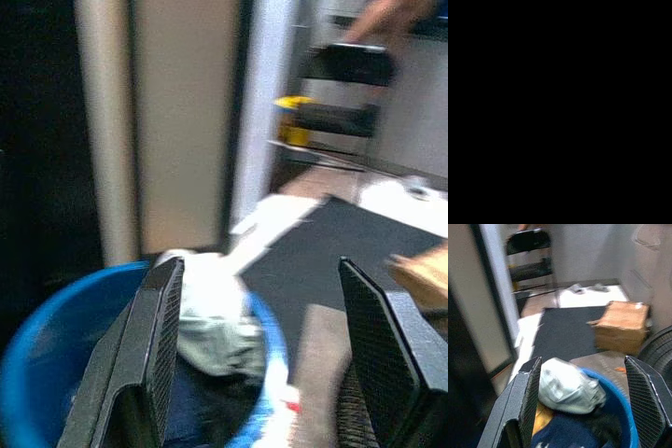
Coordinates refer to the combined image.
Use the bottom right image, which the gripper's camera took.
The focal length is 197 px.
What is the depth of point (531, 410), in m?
0.084
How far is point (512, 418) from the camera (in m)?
0.068
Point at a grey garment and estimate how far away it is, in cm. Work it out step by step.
Position in the image: (568, 388)
Opposite edges: (567, 412), (577, 366)
Span in pixels = √((577 - 567)² + (412 - 366)²) = 47 px
Physical span ≈ 12.2 cm
Depth = focal length × physical span / span in pixels = 197 × 12.2 / 47 = 51.1 cm
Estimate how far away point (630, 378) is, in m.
0.100
